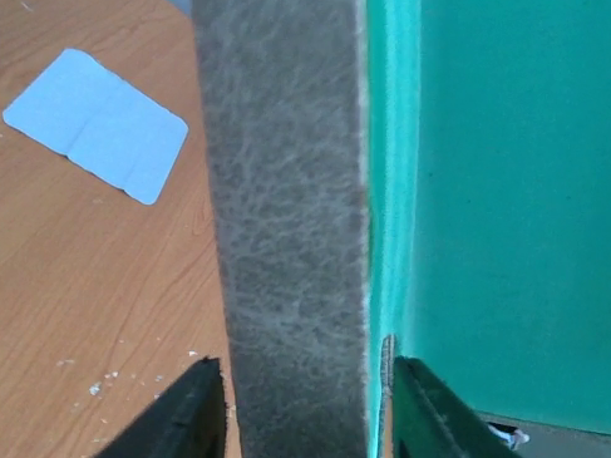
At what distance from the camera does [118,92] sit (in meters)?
0.482

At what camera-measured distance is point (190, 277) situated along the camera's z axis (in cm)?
41.7

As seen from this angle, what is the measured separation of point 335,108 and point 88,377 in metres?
0.316

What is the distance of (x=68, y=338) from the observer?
1.063 feet

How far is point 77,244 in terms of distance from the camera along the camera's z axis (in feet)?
1.195

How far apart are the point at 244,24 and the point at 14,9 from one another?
50.8 centimetres

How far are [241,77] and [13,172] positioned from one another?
366 millimetres

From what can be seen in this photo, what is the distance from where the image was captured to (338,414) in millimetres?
76

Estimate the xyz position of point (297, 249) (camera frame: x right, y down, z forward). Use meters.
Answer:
(-0.001, 0.003, 0.068)

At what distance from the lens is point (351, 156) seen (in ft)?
0.206

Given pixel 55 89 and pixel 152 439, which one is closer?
pixel 152 439

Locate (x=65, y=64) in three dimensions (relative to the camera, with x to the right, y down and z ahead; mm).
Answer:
(-227, -155, 454)

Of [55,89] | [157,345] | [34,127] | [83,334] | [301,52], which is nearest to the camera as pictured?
[301,52]

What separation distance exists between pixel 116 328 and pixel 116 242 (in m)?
0.072

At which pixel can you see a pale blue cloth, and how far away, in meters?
(98,139), 0.431 meters

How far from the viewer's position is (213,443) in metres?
0.093

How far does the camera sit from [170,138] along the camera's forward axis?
494 millimetres

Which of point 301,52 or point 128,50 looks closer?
point 301,52
